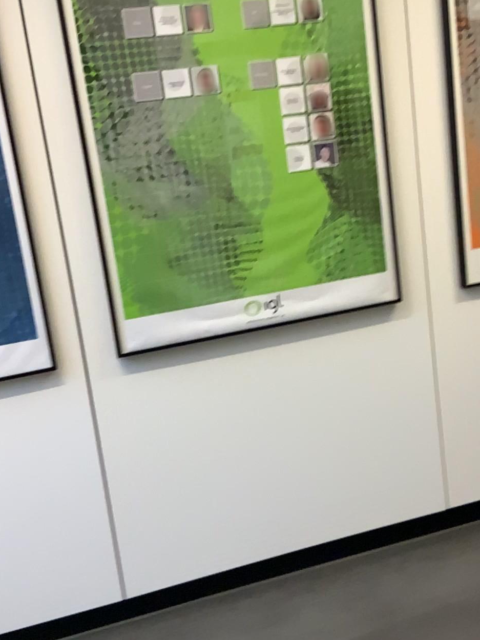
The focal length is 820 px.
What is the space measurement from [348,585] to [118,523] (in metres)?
0.74

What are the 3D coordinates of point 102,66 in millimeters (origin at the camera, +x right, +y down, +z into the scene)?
(-376, -694, 2226)

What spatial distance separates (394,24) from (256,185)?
25.7 inches

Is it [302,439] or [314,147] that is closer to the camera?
[314,147]

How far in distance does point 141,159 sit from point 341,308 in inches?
30.5

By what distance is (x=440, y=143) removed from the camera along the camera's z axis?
2545 millimetres

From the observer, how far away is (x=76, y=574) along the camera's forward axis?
253cm

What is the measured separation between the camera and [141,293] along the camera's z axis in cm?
238

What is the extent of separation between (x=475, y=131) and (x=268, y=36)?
74 cm

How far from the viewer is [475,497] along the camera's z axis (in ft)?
9.37

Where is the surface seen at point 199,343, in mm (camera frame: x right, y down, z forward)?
(-123, 70, 2474)

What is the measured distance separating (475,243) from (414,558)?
3.42 ft

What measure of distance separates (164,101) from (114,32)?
0.23m

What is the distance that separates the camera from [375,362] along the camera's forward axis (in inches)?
104

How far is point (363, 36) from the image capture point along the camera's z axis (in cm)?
239

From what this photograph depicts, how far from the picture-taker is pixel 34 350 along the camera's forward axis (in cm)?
234

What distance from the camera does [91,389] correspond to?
2.43 m

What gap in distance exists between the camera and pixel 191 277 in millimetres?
2411

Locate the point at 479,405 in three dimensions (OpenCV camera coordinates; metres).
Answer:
(0.82, 0.29, 2.78)
